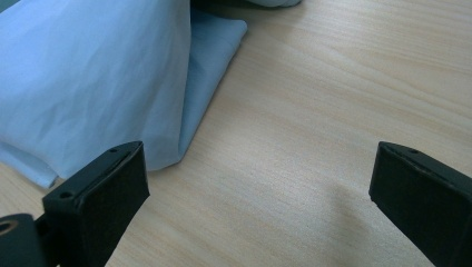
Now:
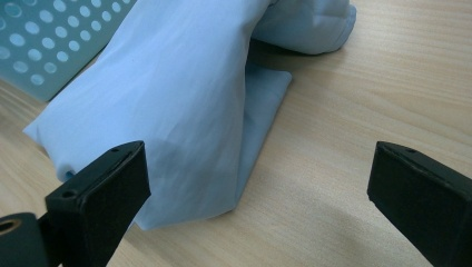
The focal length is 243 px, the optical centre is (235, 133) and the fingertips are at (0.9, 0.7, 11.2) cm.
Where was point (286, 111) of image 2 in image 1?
[240, 64]
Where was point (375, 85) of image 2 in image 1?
[333, 39]
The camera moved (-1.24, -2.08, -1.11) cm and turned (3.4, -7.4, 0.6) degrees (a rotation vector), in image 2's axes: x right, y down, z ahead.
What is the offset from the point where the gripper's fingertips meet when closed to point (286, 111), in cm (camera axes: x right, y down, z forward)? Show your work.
Match in image 1: (240, 64)
Lens distortion: small
With the camera's turn undone = (240, 64) rotated by (-3.4, 7.4, -0.6) degrees = (271, 78)
Shift in y = 78 - 111 = -33 px
Pixels from centre = 78 - 133 = -55 px
Depth = (focal length · move down - pixels from centre · move ahead) / shift = (243 · (-2.08) - (-55) · (-1.11)) / (-33) = (-505.44 - 61.05) / (-33) = -566.49 / (-33) = 17.2 cm
Right of the camera = (x - centre x) · depth / focal length = (286 - 235) · 17.2 / 243 = 3.6 cm
Down from the camera = (y - centre y) · depth / focal length = (111 - 133) · 17.2 / 243 = -1.6 cm
From the fingertips = (right, down, depth) - fingertips = (3.6, -1.6, 17.2) - (0.9, 0.7, 11.2) = (2.7, -2.3, 6.0) cm
Between the fingers? no
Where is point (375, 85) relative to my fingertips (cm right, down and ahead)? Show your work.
Match in image 1: (333, 39)
Lens distortion: small
With the camera's turn undone = (333, 39) rotated by (-3.4, 7.4, -0.6) degrees = (368, 49)
Shift in y = 49 - 85 = -36 px
Pixels from centre = 49 - 133 = -84 px
Depth = (focal length · move down - pixels from centre · move ahead) / shift = (243 · (-2.08) - (-84) · (-1.11)) / (-36) = (-505.44 - 93.24) / (-36) = -598.68 / (-36) = 16.6 cm
Right of the camera = (x - centre x) · depth / focal length = (375 - 235) · 16.6 / 243 = 9.6 cm
Down from the camera = (y - centre y) · depth / focal length = (85 - 133) · 16.6 / 243 = -3.3 cm
From the fingertips = (right, down, depth) - fingertips = (9.6, -3.3, 16.6) - (0.9, 0.7, 11.2) = (8.7, -4.0, 5.4) cm
Between the fingers? no
